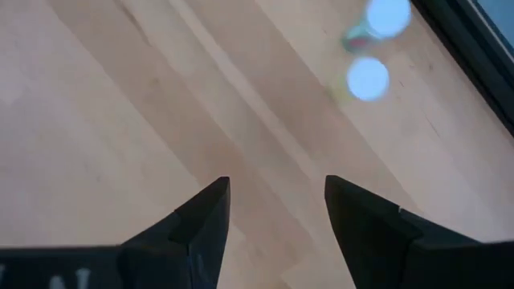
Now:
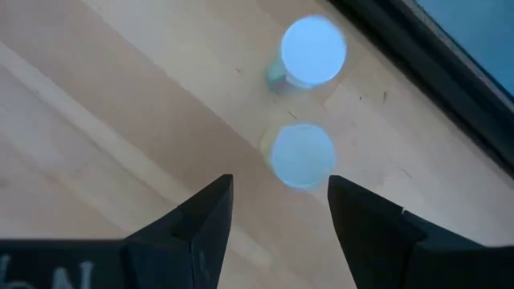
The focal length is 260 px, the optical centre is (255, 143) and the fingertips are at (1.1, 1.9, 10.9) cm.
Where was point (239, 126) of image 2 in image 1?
[316, 69]
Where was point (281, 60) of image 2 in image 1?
[365, 20]
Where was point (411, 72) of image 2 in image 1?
[453, 47]
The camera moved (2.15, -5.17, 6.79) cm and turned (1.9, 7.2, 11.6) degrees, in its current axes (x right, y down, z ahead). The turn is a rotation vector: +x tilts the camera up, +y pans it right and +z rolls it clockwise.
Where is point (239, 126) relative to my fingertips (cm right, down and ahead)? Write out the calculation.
In image 1: (316, 69)
Lens distortion: small
Corrected for the turn = (316, 69) rotated by (-1.9, -7.2, -11.6) degrees = (267, 72)
Disparity in y = 72 - 126 = -54 px
Pixels from centre = 72 - 143 = -71 px
Depth = (focal length × move down - pixels from centre × move ahead) / disparity = (260 × (-5.17) - (-71) × 6.79) / (-54) = (-1344.2 - (-482.09)) / (-54) = -862.11 / (-54) = 16.0 cm
Right of the camera = (x - centre x) × depth / focal length = (239 - 255) × 16.0 / 260 = -1.0 cm
Down from the camera = (y - centre y) × depth / focal length = (126 - 143) × 16.0 / 260 = -1.0 cm
From the fingertips = (right, down, depth) - fingertips = (-1.0, -1.0, 16.0) - (1.1, 1.9, 10.9) = (-2.1, -2.9, 5.1) cm
If I closed now, would that point be between the fingertips? no
